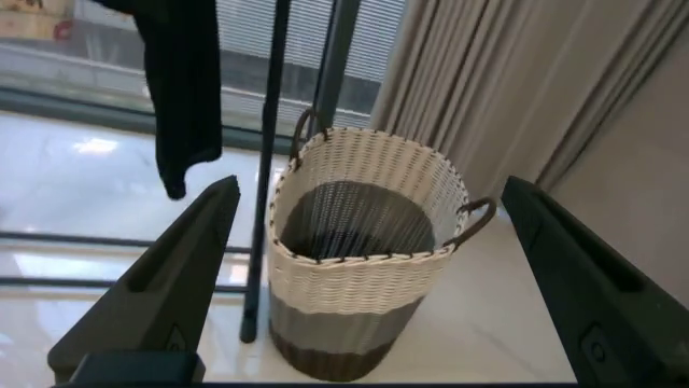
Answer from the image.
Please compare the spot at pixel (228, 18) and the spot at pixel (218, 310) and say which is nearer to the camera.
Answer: The spot at pixel (218, 310).
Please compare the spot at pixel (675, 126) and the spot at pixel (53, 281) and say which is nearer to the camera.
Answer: The spot at pixel (53, 281).
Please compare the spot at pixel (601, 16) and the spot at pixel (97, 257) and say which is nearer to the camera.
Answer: The spot at pixel (97, 257).
